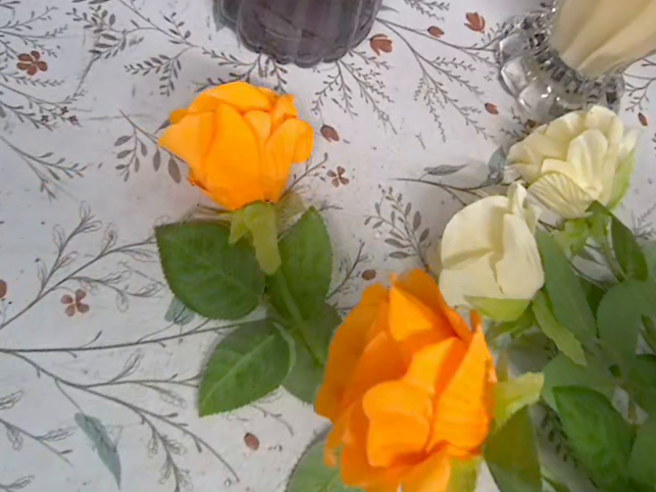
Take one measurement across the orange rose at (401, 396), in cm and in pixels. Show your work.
Physical size ≈ 6.9 cm
Edge pixels: (338, 467), (474, 315)
Size in the image = √((474 − 338)² + (467 − 315)²) = 204 px
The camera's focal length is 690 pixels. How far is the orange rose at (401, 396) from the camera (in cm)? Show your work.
Distance = focal length × physical size ÷ size in the image = 690 × 6.9 ÷ 204 = 23.3 cm
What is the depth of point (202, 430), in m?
0.310
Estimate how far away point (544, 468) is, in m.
0.342
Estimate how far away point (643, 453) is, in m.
0.340
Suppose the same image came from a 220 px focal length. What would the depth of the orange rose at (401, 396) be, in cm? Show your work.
Distance = focal length × physical size ÷ size in the image = 220 × 6.9 ÷ 204 = 7.4 cm
